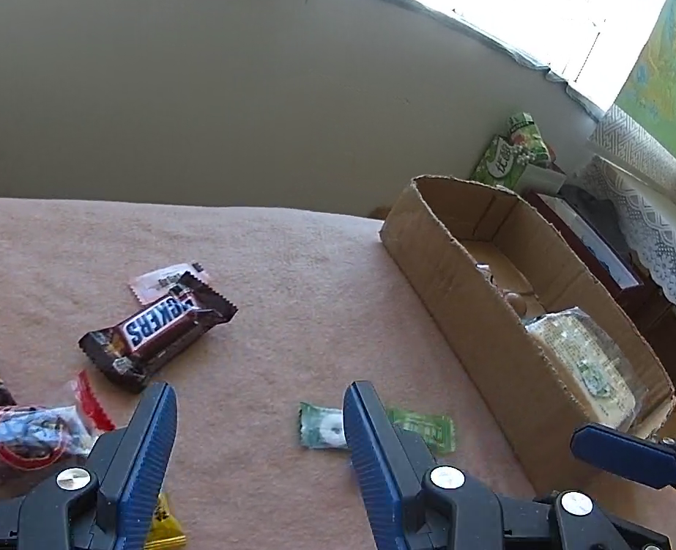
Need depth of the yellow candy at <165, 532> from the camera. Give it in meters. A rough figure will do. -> 0.15 m
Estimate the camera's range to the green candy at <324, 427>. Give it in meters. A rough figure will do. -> 0.23 m
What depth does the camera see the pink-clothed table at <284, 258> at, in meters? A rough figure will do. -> 0.32 m
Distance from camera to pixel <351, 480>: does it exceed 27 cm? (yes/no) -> no
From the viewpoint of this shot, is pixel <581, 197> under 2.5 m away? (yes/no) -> yes
